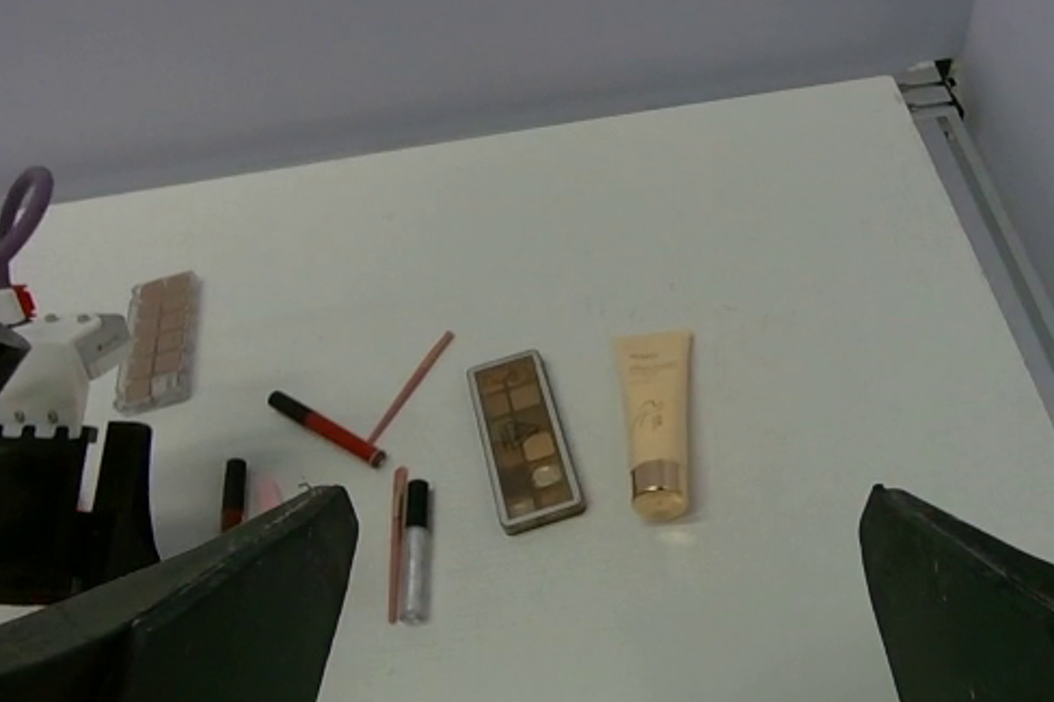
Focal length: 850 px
**Question:** With 12 o'clock as straight ahead, which is closer to the direction of the red gloss stick located at x=279, y=402 for a viewer in front of the camera looking back at it: 9 o'clock or 3 o'clock?
**Answer:** 3 o'clock.

**Question:** If a pointer landed on the beige tube located at x=655, y=363 when it was meant for the red gloss stick located at x=279, y=402, which direction would correct it, right or left?
**Answer:** Left.

**Question:** If this photo were flipped upside down, would the beige tube located at x=655, y=363 appear below the palette located at x=534, y=482?
**Answer:** Yes.

**Question:** If each object's y is its pixel distance from the top edge of the image, which is farther from zero, the beige tube located at x=655, y=363 or the palette located at x=534, y=482?
**Answer:** The palette.

